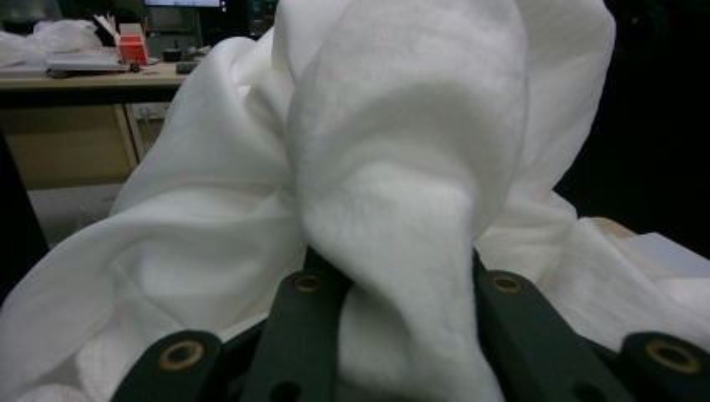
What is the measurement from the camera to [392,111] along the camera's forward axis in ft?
0.25

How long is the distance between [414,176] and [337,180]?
1.6 centimetres

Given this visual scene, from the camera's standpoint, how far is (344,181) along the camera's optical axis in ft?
0.25

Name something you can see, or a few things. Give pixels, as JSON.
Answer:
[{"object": "desk", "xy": [84, 79]}]

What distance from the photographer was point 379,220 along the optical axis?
0.07 m

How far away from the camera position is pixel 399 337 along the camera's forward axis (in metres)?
0.07

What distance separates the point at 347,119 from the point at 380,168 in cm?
1.2

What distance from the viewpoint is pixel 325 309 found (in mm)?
66

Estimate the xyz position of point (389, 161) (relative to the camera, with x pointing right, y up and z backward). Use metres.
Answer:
(0.007, 0.008, -0.077)

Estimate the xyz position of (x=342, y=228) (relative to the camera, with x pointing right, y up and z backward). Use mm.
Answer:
(-3, -6, -74)

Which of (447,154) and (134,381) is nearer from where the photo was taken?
(134,381)

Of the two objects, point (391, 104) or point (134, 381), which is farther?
point (391, 104)

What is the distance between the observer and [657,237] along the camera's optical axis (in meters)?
0.67

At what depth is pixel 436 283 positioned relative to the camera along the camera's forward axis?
67 millimetres

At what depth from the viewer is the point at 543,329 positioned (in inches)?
2.40

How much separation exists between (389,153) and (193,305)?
0.288 feet

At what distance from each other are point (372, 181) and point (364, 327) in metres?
0.03
